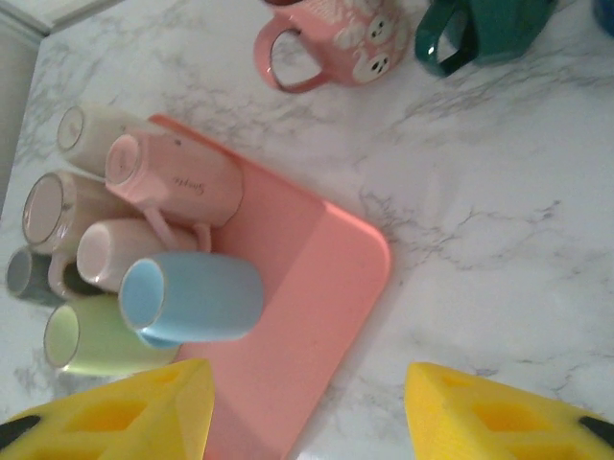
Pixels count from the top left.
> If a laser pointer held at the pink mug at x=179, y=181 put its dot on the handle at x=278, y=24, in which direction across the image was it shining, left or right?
right
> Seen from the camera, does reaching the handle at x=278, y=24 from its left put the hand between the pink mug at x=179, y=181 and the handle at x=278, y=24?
yes
